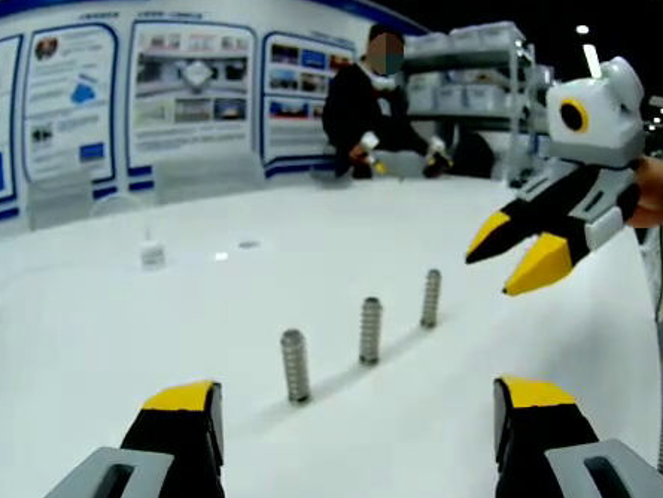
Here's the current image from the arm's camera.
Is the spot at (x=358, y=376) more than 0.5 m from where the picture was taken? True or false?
False
